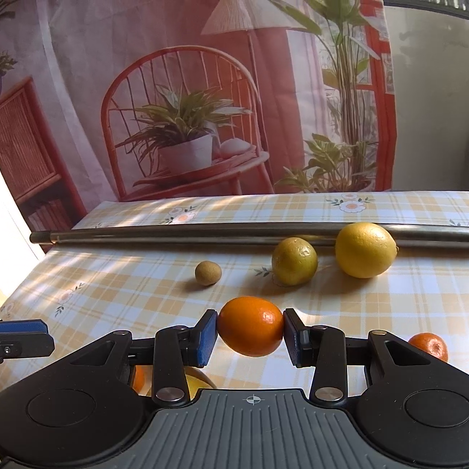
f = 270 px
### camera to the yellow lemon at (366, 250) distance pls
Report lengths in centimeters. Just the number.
23.2

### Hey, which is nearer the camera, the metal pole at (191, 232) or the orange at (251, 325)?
orange

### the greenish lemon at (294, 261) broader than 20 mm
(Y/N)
Y

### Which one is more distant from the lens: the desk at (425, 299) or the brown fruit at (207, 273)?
brown fruit

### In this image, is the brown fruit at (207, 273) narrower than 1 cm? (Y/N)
N

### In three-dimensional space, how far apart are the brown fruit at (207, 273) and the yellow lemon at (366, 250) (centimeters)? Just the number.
16.3

